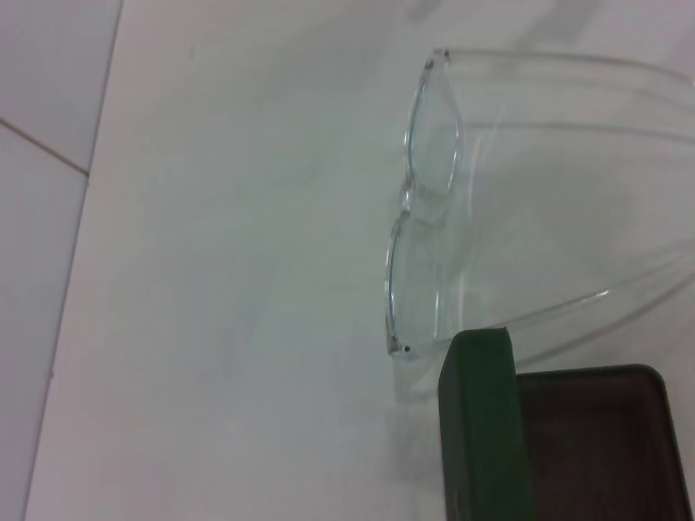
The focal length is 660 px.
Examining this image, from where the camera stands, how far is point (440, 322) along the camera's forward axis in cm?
30.3

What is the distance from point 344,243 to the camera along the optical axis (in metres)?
0.344

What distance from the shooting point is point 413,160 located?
345 millimetres

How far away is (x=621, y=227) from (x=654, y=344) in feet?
0.172

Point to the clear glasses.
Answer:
[426,195]

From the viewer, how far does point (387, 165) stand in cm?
35.1

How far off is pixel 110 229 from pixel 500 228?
0.253m

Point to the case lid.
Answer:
[483, 435]

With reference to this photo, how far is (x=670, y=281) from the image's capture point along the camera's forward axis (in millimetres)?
265

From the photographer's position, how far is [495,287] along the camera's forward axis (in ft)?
0.978

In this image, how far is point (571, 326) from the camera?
0.276m

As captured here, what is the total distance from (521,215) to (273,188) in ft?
0.479

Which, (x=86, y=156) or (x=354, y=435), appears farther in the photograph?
(x=86, y=156)

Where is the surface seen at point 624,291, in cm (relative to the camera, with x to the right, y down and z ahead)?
(11.6, 1.1, 27.2)

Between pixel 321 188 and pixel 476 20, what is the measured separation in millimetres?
123

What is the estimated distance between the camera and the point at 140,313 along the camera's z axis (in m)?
0.390

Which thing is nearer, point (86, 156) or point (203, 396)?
point (203, 396)

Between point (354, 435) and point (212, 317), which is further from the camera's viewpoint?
point (212, 317)

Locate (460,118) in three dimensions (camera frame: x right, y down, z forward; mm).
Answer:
(62, -75, 341)
